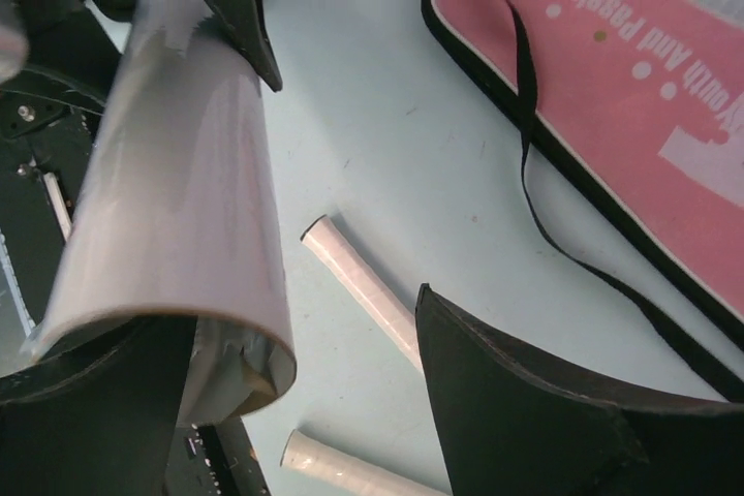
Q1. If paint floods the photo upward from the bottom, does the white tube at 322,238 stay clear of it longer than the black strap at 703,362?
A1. yes

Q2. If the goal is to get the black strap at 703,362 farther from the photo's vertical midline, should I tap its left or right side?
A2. left

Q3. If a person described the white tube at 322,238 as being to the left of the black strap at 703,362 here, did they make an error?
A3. no

